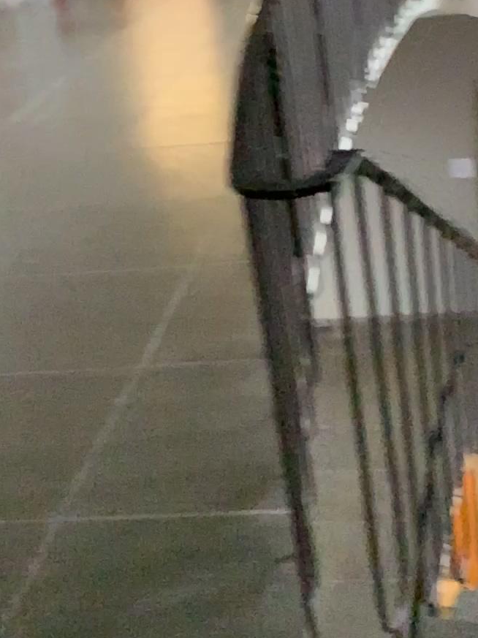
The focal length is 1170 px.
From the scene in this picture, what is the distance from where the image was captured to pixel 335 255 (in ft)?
7.49

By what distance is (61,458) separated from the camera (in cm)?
277

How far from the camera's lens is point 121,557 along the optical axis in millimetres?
2394

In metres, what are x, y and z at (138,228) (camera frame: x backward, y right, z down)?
(-4.06, -0.35, -0.31)

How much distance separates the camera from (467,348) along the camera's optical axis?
2.95 metres

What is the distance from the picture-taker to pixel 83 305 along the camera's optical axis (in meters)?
3.53

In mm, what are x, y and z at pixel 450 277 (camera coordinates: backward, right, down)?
(-2923, 533, -103)

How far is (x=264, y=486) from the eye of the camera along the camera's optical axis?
254cm

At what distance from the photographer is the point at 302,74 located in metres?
4.05

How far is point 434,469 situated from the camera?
267cm

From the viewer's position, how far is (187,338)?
10.6 feet

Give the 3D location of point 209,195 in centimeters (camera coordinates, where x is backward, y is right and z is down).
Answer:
(-427, -11, -45)
